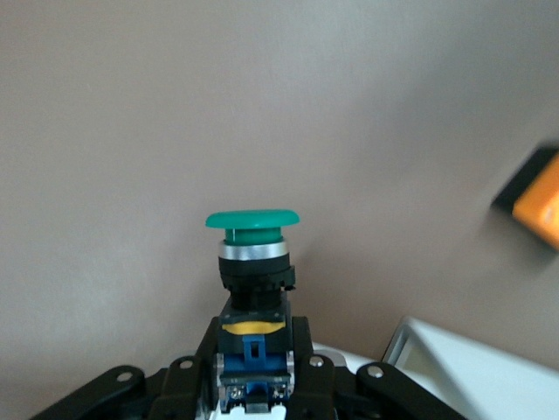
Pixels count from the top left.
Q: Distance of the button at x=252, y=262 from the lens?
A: Estimated at 12.9 centimeters.
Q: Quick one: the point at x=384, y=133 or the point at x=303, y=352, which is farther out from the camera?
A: The farther one is the point at x=384, y=133.
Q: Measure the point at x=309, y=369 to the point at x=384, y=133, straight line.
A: About 24.8 centimeters.
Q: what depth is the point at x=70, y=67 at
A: Looks like 30.2 centimeters.
